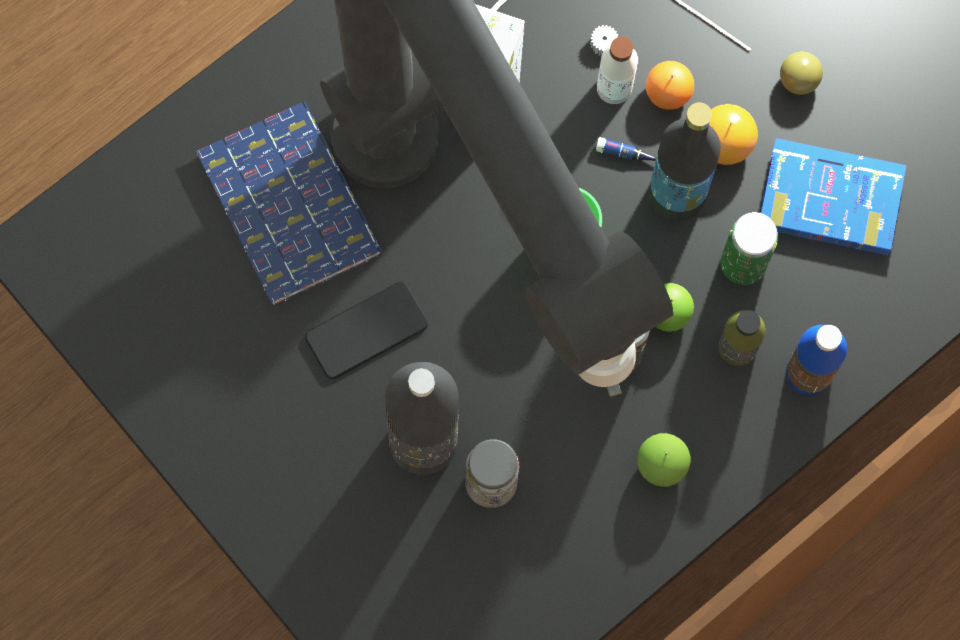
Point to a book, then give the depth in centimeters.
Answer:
[289,203], 329.9 centimeters

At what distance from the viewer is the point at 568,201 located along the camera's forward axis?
262.4 centimetres

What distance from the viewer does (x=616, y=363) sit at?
2.792 m

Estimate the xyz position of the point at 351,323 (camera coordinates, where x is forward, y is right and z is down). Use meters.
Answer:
(3.266, -0.167, 0.005)

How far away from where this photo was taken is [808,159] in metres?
3.321

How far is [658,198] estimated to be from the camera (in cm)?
327.2

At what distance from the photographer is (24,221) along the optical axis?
3306 millimetres

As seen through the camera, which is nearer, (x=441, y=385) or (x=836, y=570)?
(x=441, y=385)

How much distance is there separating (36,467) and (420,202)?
3.107ft

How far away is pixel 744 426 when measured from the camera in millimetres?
3245

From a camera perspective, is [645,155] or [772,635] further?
[772,635]

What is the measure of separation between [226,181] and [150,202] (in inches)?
4.13

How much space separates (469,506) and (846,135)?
28.00 inches

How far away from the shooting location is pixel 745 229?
10.431ft

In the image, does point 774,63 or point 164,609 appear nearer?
point 774,63

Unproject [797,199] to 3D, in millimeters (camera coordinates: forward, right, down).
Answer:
(3305, 416, -158)

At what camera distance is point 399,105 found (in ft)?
10.289

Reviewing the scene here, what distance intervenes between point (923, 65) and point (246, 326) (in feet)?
3.186
